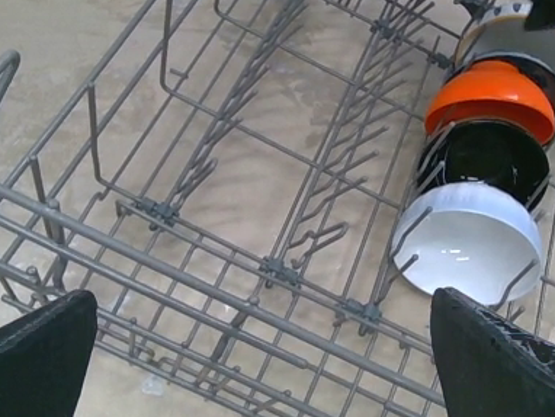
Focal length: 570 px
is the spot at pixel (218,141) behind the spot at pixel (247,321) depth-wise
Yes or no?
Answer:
yes
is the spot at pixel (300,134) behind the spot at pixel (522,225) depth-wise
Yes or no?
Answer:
yes
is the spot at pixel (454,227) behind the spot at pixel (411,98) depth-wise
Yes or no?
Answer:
no
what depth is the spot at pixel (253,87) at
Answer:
57.8 cm
